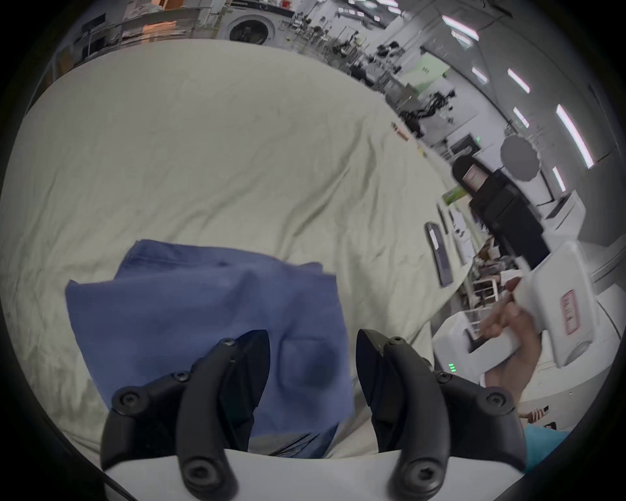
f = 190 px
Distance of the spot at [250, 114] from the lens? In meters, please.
approximately 0.237 meters
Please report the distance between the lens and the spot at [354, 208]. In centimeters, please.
approximately 27.9 centimeters
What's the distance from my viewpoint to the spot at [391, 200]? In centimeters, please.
approximately 34.7 centimeters
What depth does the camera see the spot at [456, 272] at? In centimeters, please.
approximately 44.2 centimeters
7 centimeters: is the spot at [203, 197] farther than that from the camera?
yes
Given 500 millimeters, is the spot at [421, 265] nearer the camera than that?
yes
